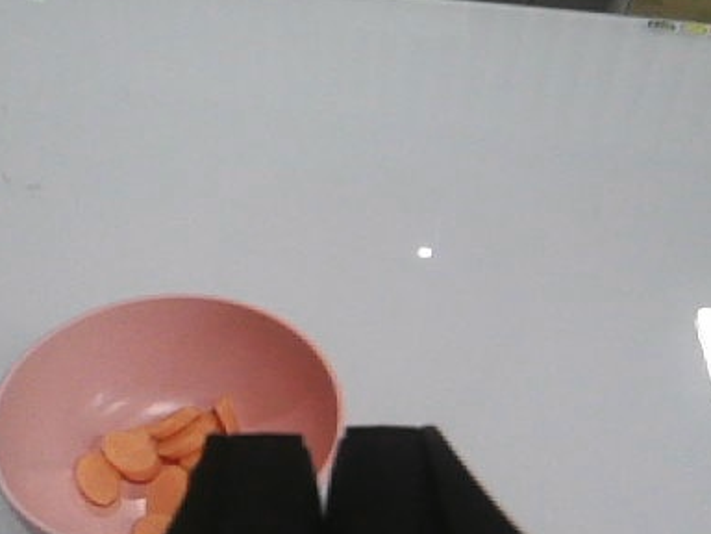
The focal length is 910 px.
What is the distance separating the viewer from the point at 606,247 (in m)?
0.56

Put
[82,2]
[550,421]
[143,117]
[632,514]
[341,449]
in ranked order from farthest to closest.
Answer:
[82,2] > [143,117] > [550,421] > [632,514] > [341,449]

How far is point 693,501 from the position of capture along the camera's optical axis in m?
0.41

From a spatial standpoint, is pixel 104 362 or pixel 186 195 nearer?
pixel 104 362

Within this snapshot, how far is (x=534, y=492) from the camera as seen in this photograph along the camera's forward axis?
407 millimetres

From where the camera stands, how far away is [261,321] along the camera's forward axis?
0.40m

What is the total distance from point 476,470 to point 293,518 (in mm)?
329

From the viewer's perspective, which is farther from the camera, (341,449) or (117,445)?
(117,445)

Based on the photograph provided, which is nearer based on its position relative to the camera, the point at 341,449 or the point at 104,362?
the point at 341,449

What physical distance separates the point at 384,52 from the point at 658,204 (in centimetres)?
26.4

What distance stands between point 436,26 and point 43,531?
603 millimetres

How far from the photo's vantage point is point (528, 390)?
457 millimetres

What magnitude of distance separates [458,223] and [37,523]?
333mm

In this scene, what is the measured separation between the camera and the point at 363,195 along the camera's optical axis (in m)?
0.58

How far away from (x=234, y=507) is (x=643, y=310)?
17.68 inches

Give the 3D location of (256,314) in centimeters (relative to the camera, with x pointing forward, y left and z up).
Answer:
(39.8, 4.4, -2.1)

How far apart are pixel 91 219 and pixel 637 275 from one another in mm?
322

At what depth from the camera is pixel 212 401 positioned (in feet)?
1.34

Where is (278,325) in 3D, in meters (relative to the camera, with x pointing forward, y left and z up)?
(0.395, 0.033, -0.025)

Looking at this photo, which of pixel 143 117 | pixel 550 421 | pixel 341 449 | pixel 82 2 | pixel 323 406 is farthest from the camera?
pixel 82 2

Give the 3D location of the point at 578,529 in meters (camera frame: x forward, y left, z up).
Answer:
(0.395, -0.094, -0.110)

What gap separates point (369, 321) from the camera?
48.6cm

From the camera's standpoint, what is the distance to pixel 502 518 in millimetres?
97
